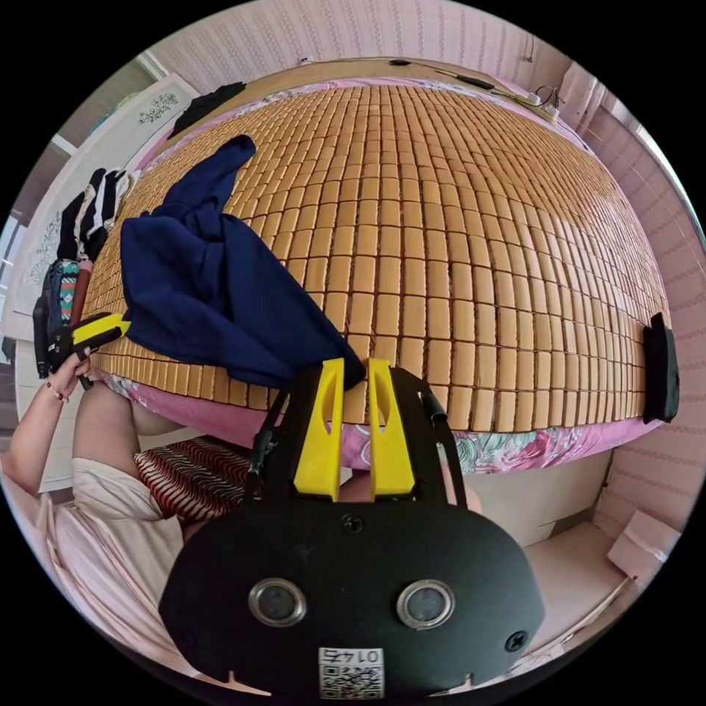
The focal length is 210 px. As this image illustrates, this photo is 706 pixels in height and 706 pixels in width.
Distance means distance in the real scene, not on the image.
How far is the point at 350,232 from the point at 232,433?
242mm

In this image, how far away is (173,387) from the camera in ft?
0.650

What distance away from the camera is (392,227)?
0.608 ft

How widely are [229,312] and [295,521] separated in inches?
7.88

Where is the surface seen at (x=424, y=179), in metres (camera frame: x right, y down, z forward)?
(0.084, -0.208, 0.190)

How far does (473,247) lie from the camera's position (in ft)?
0.569

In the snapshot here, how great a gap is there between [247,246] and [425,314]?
0.194 m

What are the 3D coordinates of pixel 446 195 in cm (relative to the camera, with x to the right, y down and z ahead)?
(10.6, -18.0, 18.4)

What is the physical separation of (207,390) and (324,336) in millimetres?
148

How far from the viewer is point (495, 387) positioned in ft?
0.528

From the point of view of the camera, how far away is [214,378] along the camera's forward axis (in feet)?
0.630

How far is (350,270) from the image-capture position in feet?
0.609

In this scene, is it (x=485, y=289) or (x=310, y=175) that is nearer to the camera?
(x=485, y=289)

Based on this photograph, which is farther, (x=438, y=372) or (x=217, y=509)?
(x=217, y=509)

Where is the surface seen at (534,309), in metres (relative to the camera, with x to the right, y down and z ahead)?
(0.184, -0.046, 0.160)

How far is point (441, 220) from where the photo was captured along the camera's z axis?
0.593 ft

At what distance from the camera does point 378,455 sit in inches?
2.61

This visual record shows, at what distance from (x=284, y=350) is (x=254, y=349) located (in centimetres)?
2.9

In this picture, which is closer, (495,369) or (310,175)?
(495,369)

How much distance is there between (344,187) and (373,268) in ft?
0.400

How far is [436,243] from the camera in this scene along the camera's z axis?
0.179 meters
